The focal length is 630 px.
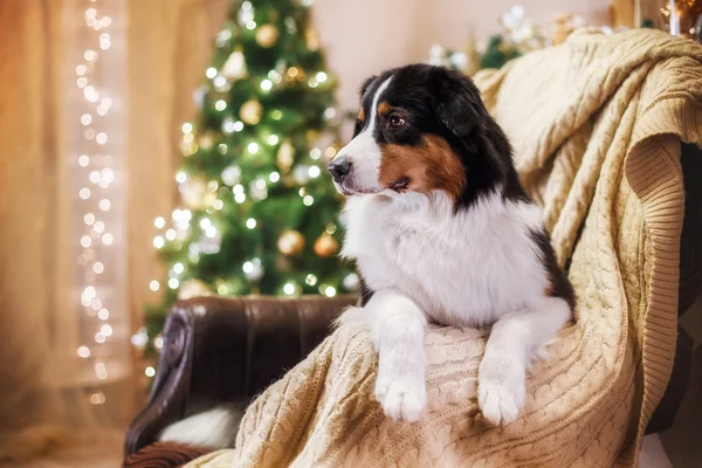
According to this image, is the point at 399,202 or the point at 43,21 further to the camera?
the point at 43,21

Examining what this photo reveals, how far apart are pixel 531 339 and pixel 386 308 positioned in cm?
29

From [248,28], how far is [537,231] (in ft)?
7.07

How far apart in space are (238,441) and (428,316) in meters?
0.49

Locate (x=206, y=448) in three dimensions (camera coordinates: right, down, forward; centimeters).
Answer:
(-35, 52, 153)

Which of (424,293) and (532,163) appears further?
(532,163)

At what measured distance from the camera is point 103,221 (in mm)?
3377

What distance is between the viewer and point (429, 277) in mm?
1354

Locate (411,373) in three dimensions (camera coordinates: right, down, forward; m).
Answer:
(0.10, 0.23, 1.06)

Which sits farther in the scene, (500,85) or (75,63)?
(75,63)

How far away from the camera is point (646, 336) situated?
1.37 metres

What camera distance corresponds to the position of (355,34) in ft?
12.8

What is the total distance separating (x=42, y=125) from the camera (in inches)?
124

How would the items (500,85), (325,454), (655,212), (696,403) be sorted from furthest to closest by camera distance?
(500,85)
(696,403)
(655,212)
(325,454)

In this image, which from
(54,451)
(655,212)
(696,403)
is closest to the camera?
(655,212)

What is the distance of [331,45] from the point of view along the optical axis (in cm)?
383

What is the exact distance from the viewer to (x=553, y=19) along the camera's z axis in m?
3.21

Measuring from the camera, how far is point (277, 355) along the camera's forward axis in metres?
1.75

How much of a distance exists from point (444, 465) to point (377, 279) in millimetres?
452

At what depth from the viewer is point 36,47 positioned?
3.11 metres

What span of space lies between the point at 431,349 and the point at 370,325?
5.3 inches

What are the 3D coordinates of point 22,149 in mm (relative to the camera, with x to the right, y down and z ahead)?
(-1610, -416, 3109)

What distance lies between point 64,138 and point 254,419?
239 centimetres
